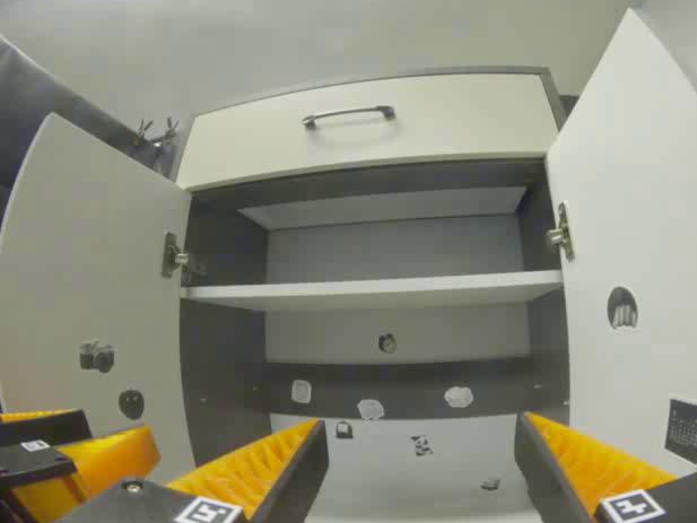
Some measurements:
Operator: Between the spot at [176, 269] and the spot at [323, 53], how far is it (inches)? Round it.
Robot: approx 56 in
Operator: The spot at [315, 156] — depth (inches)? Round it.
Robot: 16 in from the camera.
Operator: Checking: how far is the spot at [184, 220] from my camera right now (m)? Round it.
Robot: The spot at [184, 220] sits about 0.46 m away.
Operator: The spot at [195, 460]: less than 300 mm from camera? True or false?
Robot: False
